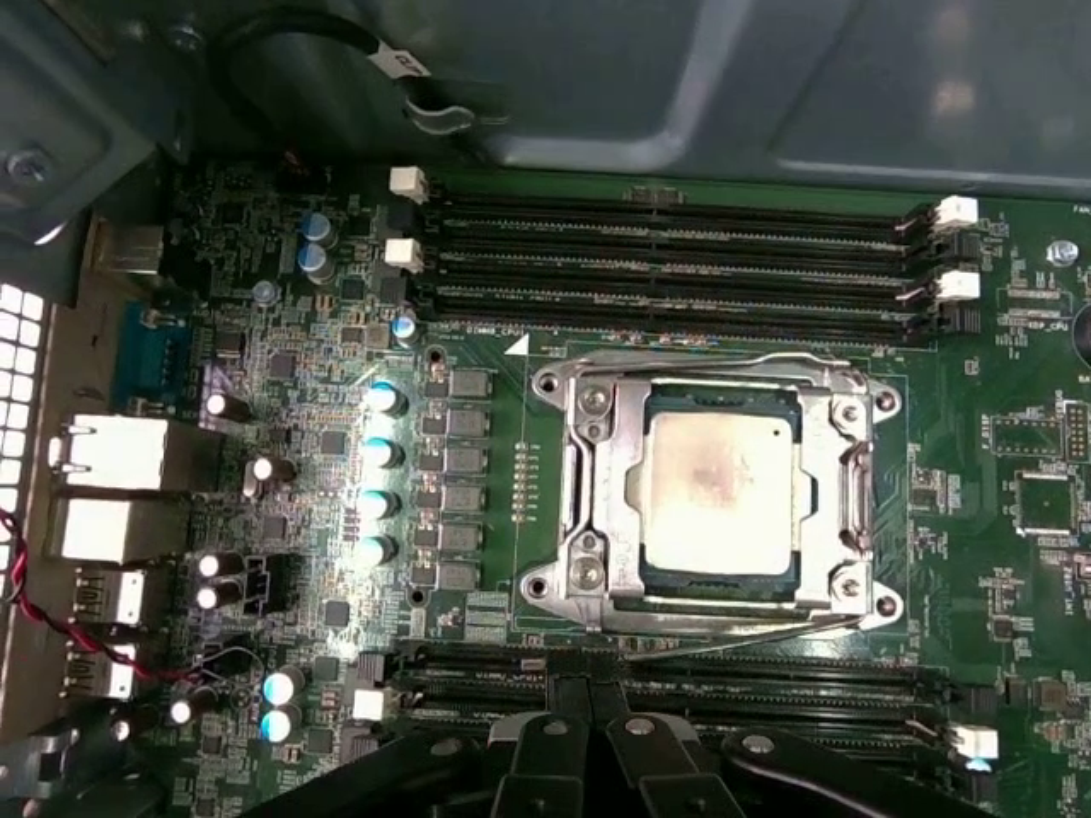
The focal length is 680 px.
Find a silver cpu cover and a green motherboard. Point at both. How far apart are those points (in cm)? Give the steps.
Silver cpu cover: pixel (721, 486), depth ≈ 17.7 cm
Green motherboard: pixel (982, 459), depth ≈ 18.6 cm
Difference in the image plane ≈ 7.6 cm
Depth difference = 18.6 − 17.7 = 0.9 cm
Total distance = √(difference in the image plane² + depth difference²) = √(7.6² + 0.9²) = 7.7 cm
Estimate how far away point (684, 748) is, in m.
0.10
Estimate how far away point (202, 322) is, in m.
0.19
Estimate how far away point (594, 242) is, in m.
0.19
